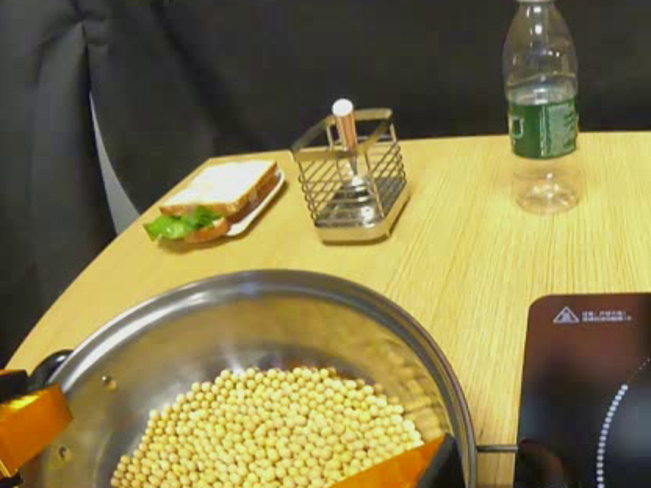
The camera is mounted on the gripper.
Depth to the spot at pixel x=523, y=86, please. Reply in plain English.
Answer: The depth is 38.3 centimeters.
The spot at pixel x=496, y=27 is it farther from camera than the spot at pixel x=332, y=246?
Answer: Yes
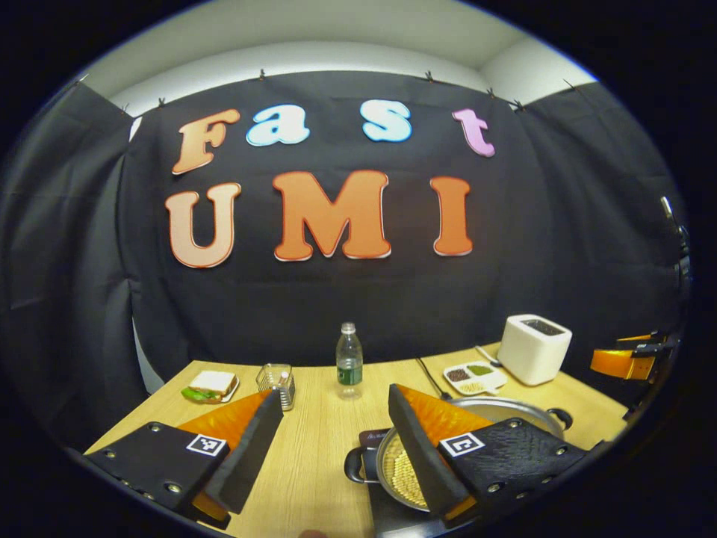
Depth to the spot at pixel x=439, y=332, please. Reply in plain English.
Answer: The depth is 81.7 centimeters.
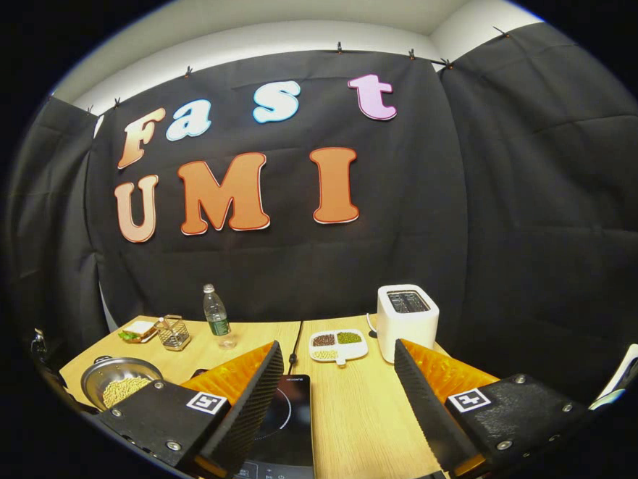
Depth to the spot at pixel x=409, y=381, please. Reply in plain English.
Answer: The depth is 10.0 centimeters.
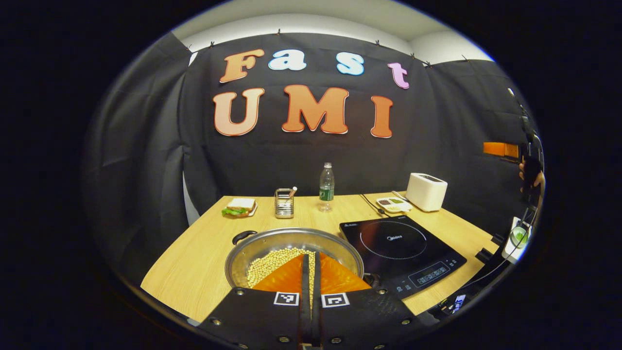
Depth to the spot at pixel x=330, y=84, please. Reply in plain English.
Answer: The depth is 73.4 centimeters.
